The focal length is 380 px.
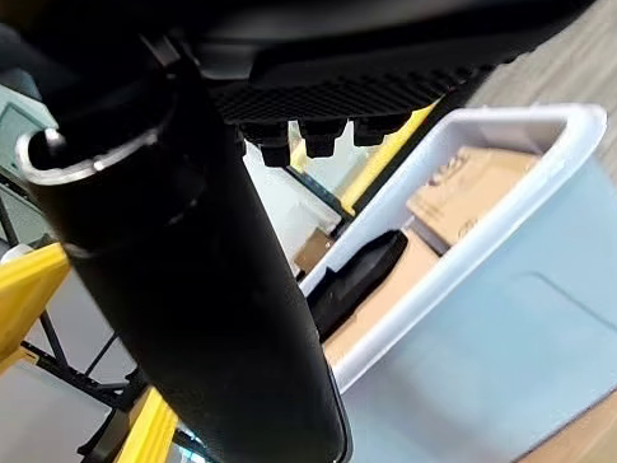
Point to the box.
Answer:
[513,309]

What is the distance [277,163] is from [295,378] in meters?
0.09

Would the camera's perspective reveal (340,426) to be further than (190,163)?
Yes

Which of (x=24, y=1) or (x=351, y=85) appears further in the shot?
(x=351, y=85)

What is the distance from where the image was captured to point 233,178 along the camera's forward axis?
0.05 m

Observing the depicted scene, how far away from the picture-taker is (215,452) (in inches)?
2.80

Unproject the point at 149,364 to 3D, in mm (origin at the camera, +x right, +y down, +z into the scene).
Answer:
(-26, 21, 58)

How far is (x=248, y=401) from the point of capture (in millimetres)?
64

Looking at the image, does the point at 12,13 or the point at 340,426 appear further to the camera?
the point at 340,426

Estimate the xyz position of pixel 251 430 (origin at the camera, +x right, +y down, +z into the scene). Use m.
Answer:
(-0.011, 0.037, 0.068)

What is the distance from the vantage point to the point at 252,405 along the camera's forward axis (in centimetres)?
6.5

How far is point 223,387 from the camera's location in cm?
6.2

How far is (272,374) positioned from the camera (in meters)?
0.06

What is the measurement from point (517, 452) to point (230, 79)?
1.990 feet

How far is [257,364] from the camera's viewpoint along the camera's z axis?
6.1 cm

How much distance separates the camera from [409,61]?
56mm

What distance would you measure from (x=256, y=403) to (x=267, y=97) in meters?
0.05

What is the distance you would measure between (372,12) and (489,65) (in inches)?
0.87
